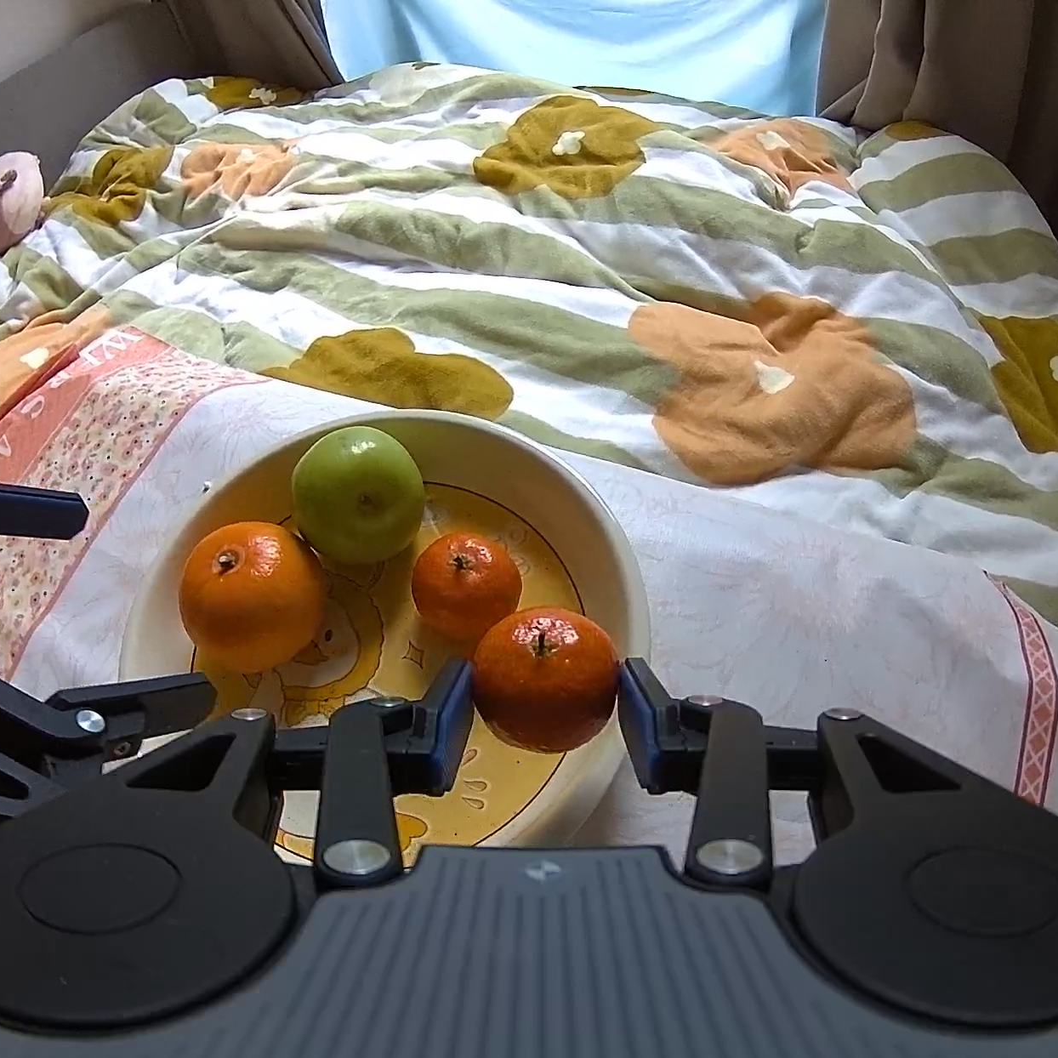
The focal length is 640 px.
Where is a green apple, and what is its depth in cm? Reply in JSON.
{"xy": [359, 497], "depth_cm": 22.5}
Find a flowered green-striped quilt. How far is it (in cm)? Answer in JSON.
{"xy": [845, 327], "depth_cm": 56.8}
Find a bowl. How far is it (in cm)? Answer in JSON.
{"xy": [491, 481], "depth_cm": 26.2}
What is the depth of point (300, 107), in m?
1.06
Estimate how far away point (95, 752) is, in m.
0.11
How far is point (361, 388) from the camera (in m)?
0.60
